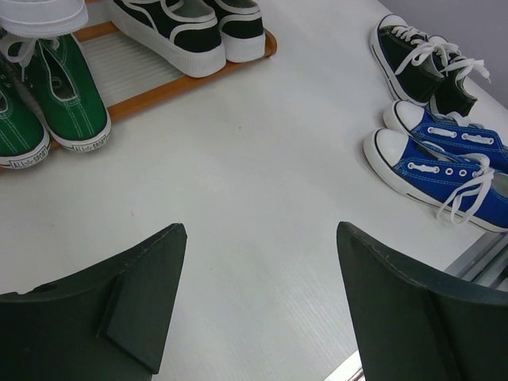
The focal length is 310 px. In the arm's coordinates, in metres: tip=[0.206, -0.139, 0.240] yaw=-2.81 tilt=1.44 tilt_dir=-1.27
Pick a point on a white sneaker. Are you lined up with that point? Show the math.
White sneaker: at (34, 19)
Spot straight below the gripper: (223, 318)
Gap right in the picture ≈ -0.186 m
Gap up in the picture ≈ 0.196 m
Picture right, in the arm's axes = (cos(yaw), sin(yaw)) = (cos(-2.81), sin(-2.81)) = (-0.946, -0.326)
Picture up, in the arm's axes = (-sin(yaw), cos(yaw)) = (0.326, -0.946)
Move = gap right · picture right + gap up · picture up = -0.186 · (-0.946, -0.326) + 0.196 · (0.326, -0.946) = (0.240, -0.125) m
New position = tip + move = (0.206, -0.139) + (0.240, -0.125) = (0.446, -0.264) m
Distance to move = √(0.240² + (-0.125)²) = 0.271 m
Lined up (within 0.02 m)? 0.271 ≥ 0.02, so no
